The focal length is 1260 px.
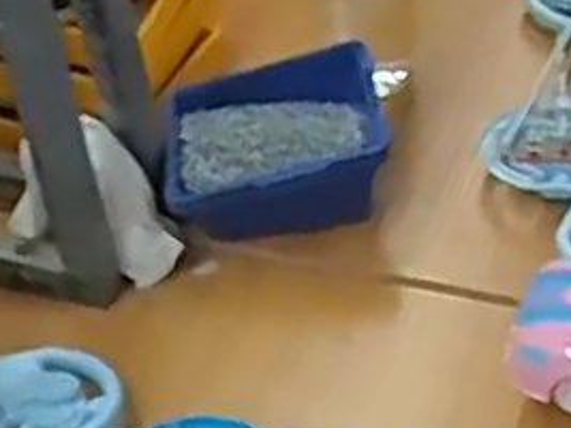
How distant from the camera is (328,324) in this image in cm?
76.2

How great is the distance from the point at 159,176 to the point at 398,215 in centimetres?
15.4

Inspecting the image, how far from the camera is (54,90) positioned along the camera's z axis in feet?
2.193

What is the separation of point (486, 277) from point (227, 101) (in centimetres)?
20.0

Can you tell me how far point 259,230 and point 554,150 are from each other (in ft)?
0.607

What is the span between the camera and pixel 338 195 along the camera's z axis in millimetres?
733

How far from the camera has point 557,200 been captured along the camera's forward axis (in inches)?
29.99

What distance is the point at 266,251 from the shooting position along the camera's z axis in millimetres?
755

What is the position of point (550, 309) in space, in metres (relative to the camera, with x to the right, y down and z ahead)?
(0.133, 0.048, 0.633)

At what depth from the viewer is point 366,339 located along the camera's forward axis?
759mm

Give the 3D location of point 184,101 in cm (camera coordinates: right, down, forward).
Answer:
(-6.4, -7.1, 79.9)

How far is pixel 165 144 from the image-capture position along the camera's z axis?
75.8 centimetres

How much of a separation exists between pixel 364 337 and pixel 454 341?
0.054 meters

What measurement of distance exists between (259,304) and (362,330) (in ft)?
0.210

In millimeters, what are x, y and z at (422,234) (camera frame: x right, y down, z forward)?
(84, 13, 776)

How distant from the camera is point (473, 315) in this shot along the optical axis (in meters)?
0.731

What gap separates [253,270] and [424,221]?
0.368 feet

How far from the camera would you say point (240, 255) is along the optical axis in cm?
75.9
